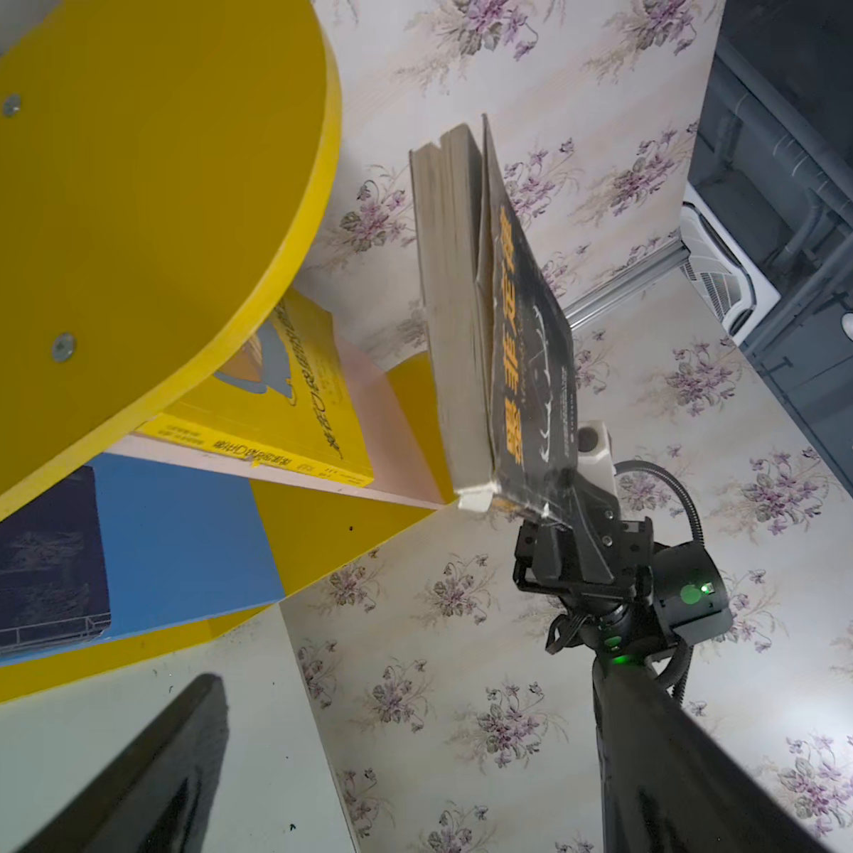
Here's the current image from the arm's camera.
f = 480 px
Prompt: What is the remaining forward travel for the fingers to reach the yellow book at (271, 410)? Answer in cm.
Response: 18 cm.

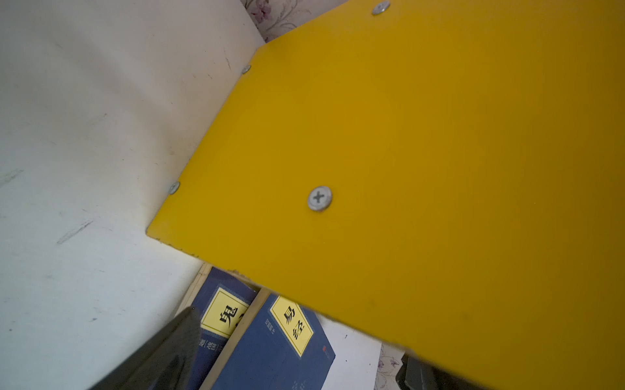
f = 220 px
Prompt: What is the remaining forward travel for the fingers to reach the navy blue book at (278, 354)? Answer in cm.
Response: 8 cm.

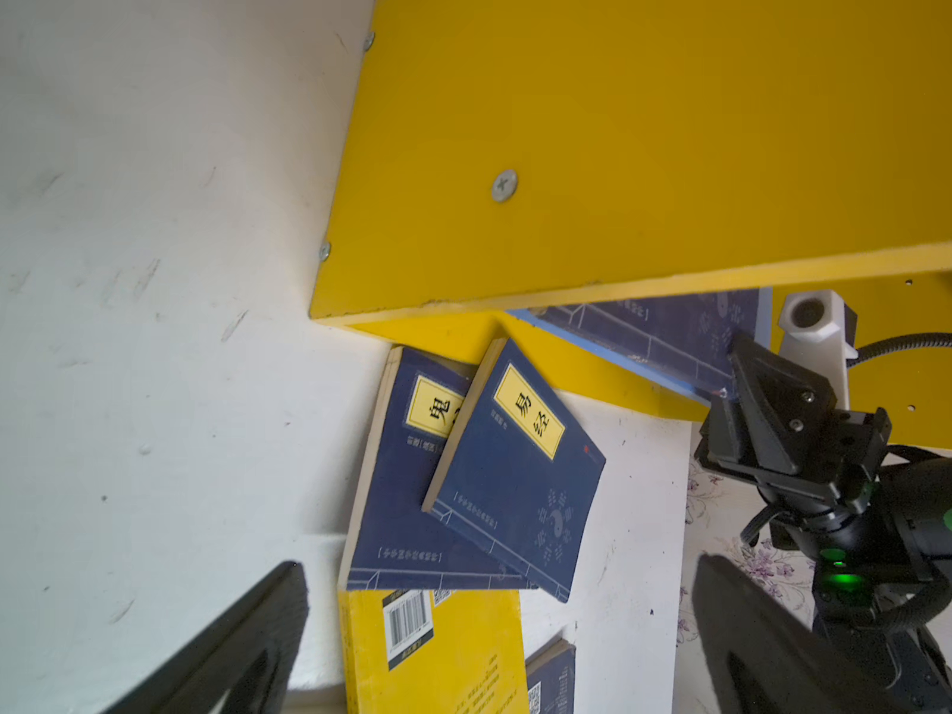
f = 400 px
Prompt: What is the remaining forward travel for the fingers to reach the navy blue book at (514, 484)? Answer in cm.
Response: 17 cm.

